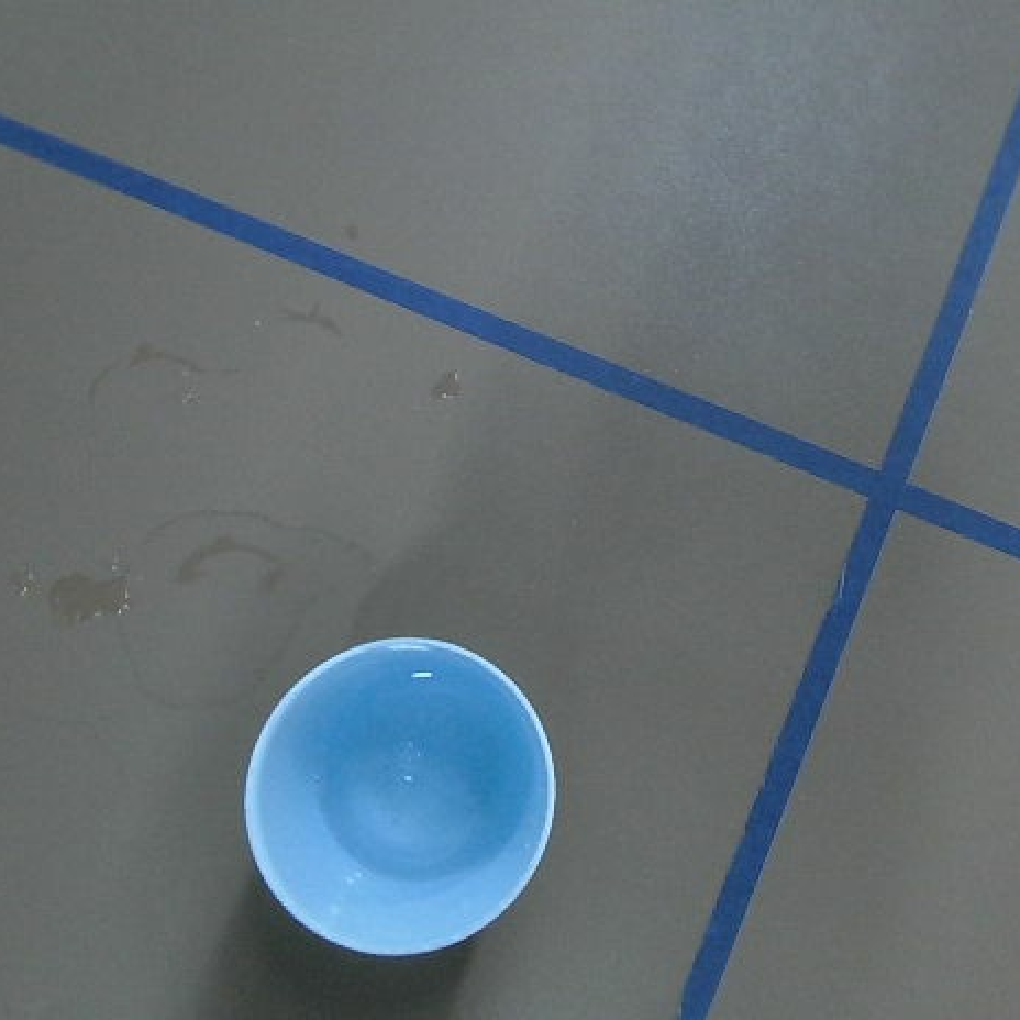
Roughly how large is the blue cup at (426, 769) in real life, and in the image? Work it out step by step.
True size ≈ 7.7 cm
Endpoints: (287, 909), (512, 684)
Size in pixels = sqrt((512 - 287)^2 + (909 - 684)^2) = 318 px
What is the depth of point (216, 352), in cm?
35.3
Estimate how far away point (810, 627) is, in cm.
34.4
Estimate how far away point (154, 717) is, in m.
0.34
